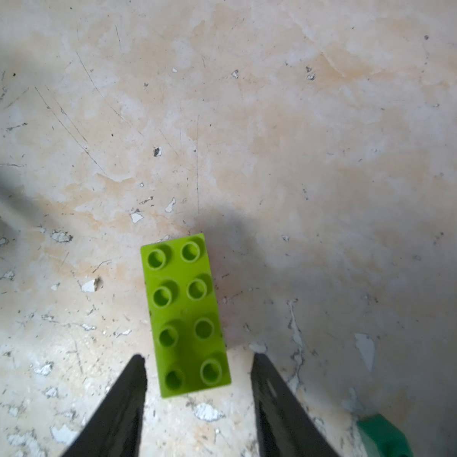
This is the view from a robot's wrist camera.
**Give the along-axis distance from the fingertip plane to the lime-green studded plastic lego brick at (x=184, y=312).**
2.1 cm

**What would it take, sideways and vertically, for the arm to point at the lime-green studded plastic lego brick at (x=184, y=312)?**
0.4 cm left and 0.5 cm up

